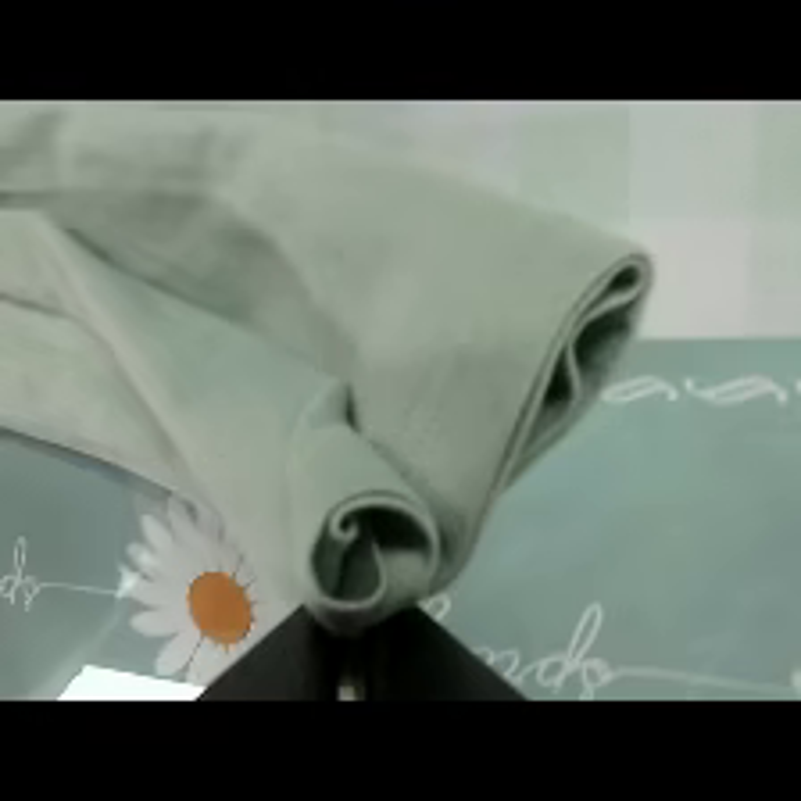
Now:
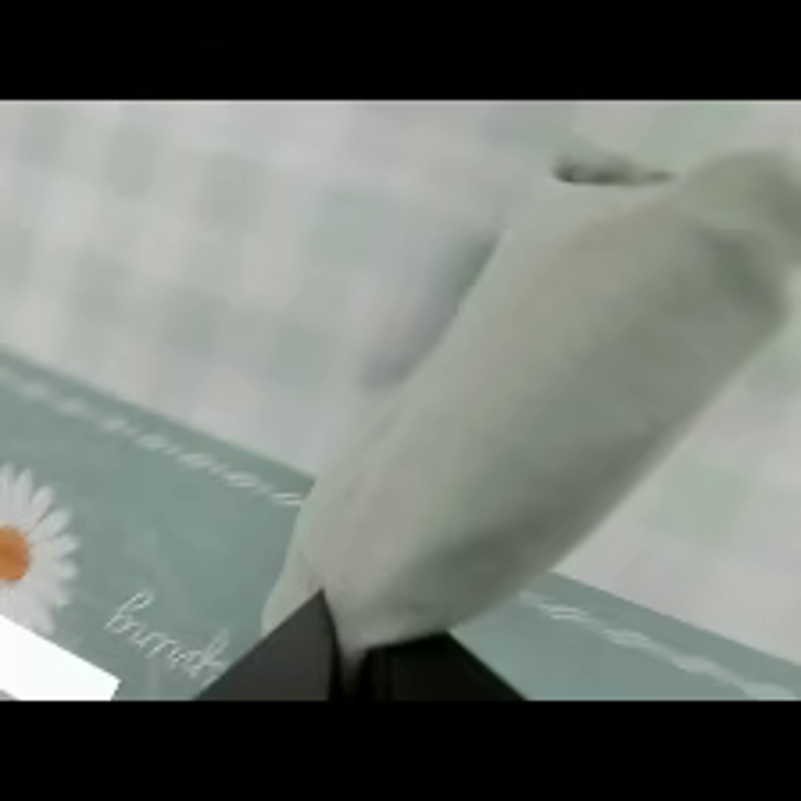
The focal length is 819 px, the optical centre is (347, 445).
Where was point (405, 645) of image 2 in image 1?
on the gripper
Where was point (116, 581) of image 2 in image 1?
out of view
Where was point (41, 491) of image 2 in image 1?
out of view
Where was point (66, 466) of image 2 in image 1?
out of view
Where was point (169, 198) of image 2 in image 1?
out of view
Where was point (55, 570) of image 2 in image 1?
out of view
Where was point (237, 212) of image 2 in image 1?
out of view
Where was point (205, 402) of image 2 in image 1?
out of view
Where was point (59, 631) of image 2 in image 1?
out of view
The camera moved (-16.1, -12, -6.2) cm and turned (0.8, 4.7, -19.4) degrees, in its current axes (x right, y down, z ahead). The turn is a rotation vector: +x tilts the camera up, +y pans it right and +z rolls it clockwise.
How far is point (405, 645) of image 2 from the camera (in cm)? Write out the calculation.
Same point in image 1: it moves with the camera, so can't triangulate
Depth ≈ 15.6 cm
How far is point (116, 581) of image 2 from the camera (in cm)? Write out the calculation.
Same point in image 1: out of view, so can't triangulate
Depth ≈ 55.9 cm
